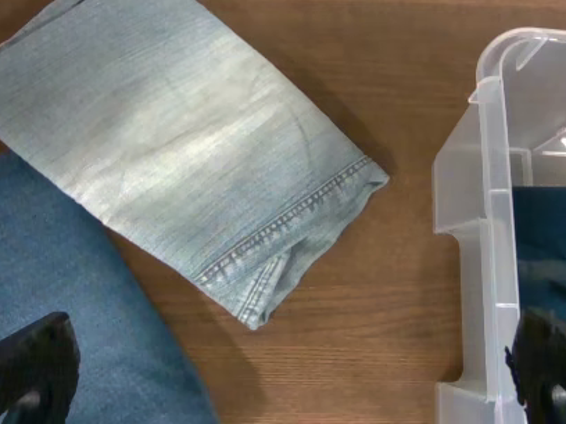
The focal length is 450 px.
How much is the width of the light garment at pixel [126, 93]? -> 6.5 inches
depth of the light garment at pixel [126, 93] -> The camera is 11.8 inches from the light garment at pixel [126, 93].
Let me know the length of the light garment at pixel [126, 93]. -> Roughly 9.9 inches at its longest.
